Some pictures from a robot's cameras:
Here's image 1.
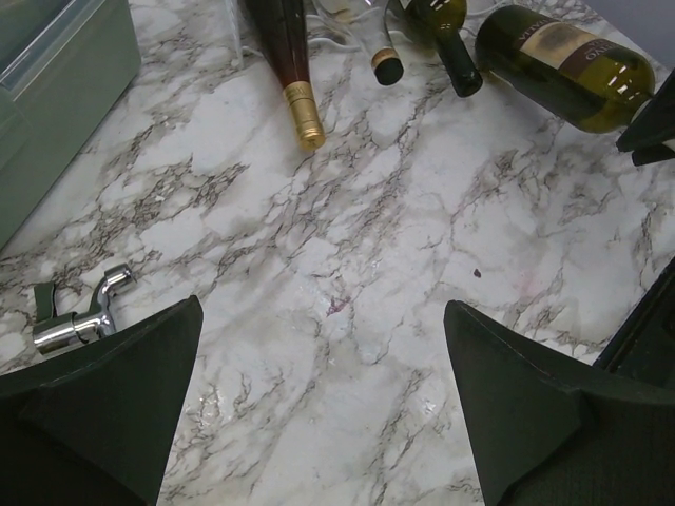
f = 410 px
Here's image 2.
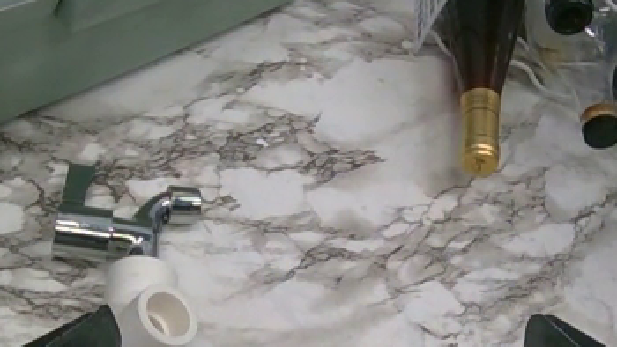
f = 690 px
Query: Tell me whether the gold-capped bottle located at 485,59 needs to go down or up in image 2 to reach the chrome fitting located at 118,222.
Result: Down
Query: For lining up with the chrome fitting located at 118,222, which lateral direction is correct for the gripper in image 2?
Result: Left
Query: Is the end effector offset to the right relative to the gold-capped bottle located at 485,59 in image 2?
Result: Nope
